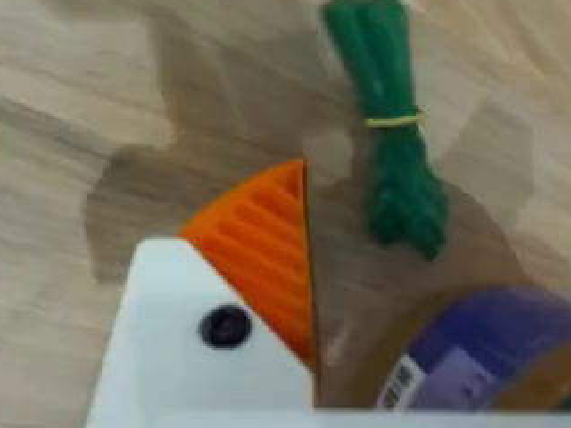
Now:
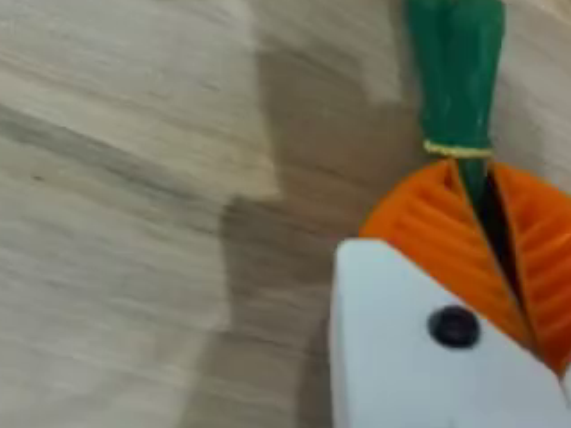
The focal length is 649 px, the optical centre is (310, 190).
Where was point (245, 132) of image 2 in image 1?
[171, 107]
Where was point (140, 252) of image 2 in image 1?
[79, 212]
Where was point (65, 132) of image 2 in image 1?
[13, 105]
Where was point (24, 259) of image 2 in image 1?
out of view
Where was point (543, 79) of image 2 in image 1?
[418, 67]
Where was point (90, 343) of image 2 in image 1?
[33, 296]
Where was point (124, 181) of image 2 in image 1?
[65, 148]
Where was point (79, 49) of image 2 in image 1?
[26, 32]
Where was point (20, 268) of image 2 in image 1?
out of view
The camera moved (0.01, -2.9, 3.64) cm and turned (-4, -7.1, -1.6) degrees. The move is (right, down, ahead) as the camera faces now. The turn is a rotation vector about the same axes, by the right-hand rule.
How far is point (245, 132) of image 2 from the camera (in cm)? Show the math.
Match in image 1: (171, 107)
Lens distortion: small
Corrected for the turn = (171, 107) rotated by (4, 7.1, 1.6) degrees = (255, 60)
Shift in y = 60 − 132 = -72 px
Pixels from centre = 60 − 190 = -130 px
Depth = (focal length × move down − pixels from centre × move ahead) / shift = (649 × (-2.9) − (-130) × 3.64) / (-72) = (-1882.1 − (-473.2)) / (-72) = -1408.9 / (-72) = 19.6 cm
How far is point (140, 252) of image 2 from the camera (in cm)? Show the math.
Match in image 1: (79, 212)
Lens distortion: small
Corrected for the turn = (79, 212) rotated by (4, 7.1, 1.6) degrees = (166, 162)
Shift in y = 162 − 252 = -90 px
Pixels from centre = 162 − 190 = -28 px
Depth = (focal length × move down − pixels from centre × move ahead) / shift = (649 × (-2.9) − (-28) × 3.64) / (-90) = (-1882.1 − (-101.92)) / (-90) = -1780.18 / (-90) = 19.8 cm
